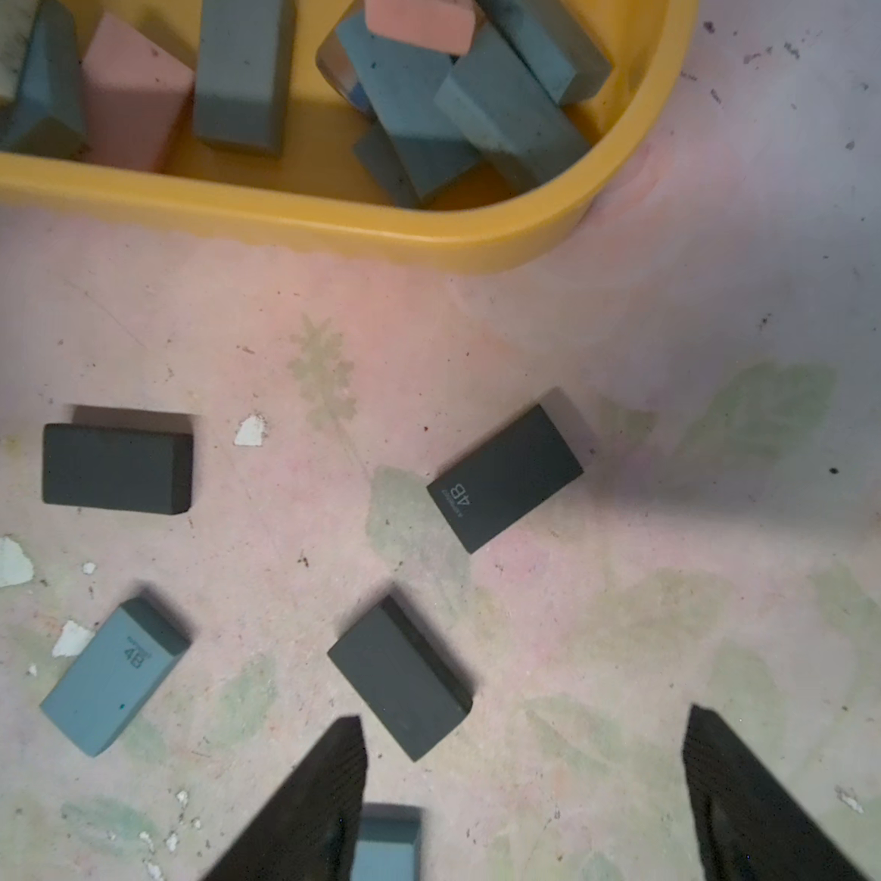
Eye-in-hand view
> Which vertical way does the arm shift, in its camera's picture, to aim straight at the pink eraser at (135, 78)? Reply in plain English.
Go up.
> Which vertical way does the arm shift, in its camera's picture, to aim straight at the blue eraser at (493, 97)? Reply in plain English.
Go up.
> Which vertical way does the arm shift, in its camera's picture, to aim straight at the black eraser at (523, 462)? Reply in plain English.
Go up.
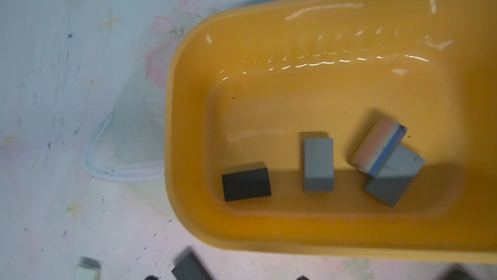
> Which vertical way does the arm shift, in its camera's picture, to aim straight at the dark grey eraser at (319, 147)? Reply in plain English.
Go up.
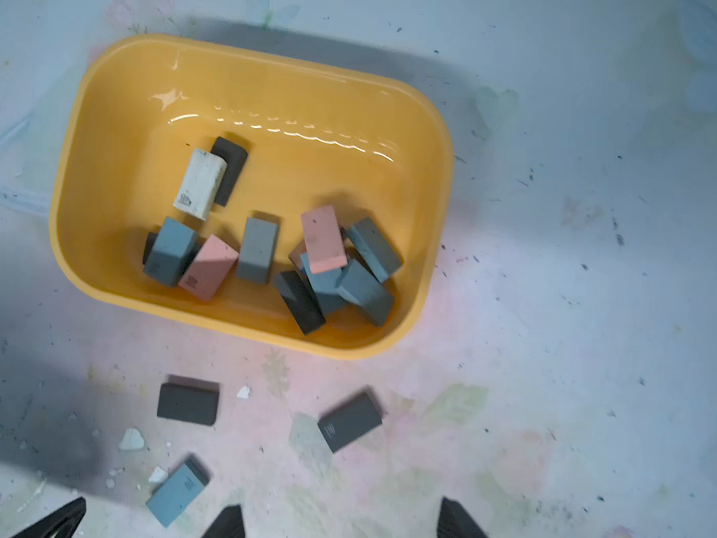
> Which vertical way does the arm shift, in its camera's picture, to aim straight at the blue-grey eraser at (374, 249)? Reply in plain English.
Go up.
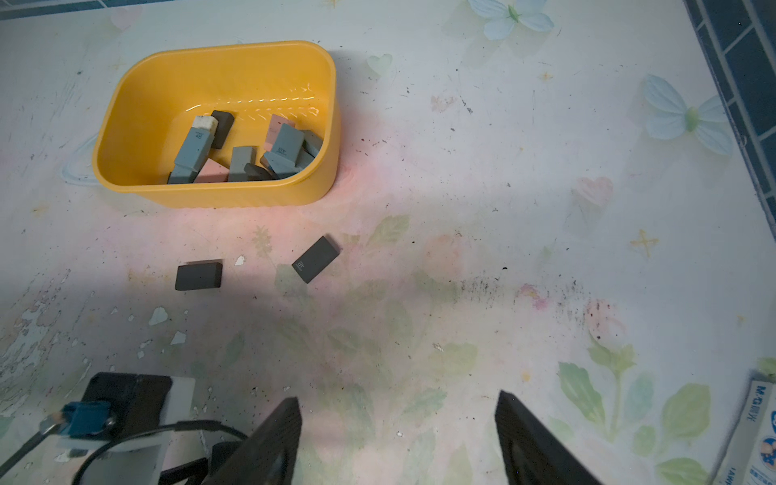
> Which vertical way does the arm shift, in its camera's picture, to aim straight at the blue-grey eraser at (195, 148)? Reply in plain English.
Go up.
